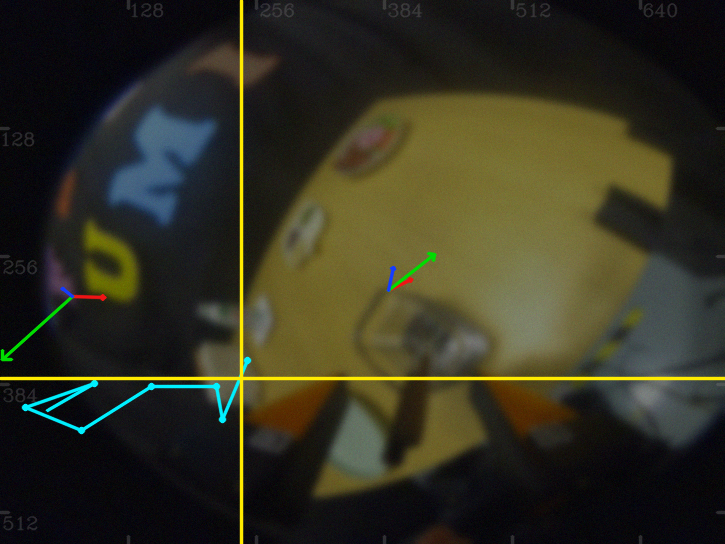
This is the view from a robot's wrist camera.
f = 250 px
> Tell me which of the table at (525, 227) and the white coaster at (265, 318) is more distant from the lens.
white coaster
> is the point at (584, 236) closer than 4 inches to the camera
No
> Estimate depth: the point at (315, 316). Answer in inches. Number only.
17.3
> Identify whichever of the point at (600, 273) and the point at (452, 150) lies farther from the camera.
point at (452, 150)
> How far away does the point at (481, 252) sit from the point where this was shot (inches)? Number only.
9.7
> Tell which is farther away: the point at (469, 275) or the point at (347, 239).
point at (347, 239)
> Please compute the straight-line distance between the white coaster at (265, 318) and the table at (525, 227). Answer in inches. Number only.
22.7
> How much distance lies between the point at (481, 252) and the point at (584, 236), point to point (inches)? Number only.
4.6
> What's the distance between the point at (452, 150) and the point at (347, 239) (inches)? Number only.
9.5
